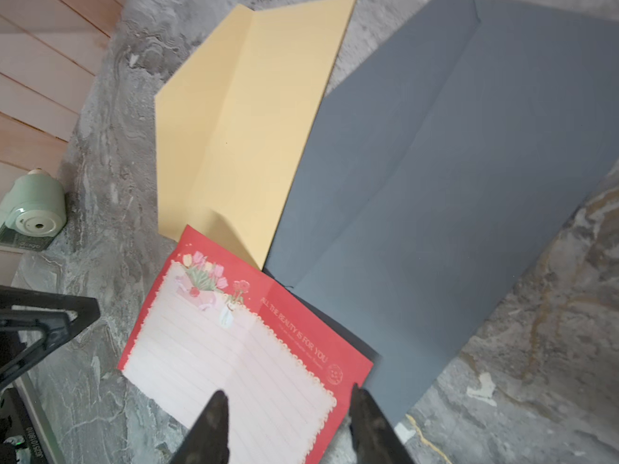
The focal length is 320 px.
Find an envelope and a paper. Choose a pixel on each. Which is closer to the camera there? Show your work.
Envelope: at (468, 135), depth ≈ 17.7 cm
Paper: at (224, 331), depth ≈ 24.1 cm
Comparison: 17.7 < 24.1
Closer to the camera: envelope
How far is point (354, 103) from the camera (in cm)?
22.2
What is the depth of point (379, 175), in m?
0.200
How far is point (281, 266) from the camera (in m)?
0.227
